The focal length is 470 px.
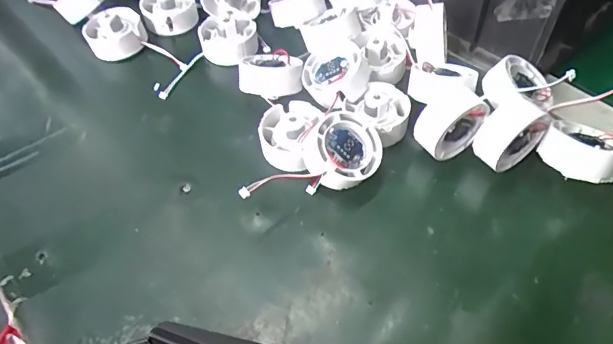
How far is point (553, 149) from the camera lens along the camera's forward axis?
0.334 metres

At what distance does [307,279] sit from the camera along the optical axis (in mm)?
313

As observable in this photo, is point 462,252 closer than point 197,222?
Yes

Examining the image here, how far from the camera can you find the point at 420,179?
0.369m

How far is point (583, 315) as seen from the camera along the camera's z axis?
28.2 centimetres

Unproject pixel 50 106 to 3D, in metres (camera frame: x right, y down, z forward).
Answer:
(-0.233, -0.059, 0.435)

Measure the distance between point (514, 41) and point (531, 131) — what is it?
100 mm

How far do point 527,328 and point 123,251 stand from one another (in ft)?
0.929

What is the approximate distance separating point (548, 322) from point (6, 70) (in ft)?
1.983

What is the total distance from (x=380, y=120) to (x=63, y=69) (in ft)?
1.091

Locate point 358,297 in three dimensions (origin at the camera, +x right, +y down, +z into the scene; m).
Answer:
(0.034, 0.082, 0.302)

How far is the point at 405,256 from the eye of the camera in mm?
321

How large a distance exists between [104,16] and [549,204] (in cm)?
43.1

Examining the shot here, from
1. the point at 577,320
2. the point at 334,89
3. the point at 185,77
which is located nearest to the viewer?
the point at 577,320

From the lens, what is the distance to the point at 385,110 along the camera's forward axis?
377mm

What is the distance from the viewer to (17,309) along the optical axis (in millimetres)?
311

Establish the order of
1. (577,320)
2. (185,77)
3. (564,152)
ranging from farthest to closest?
(185,77)
(564,152)
(577,320)

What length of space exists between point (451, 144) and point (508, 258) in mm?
99

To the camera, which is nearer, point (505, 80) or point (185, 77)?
point (505, 80)

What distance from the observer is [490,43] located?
41.6 cm

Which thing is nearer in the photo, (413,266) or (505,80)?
(413,266)

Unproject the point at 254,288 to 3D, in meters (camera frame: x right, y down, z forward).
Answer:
(-0.035, 0.079, 0.317)

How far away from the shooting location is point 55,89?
46.1cm
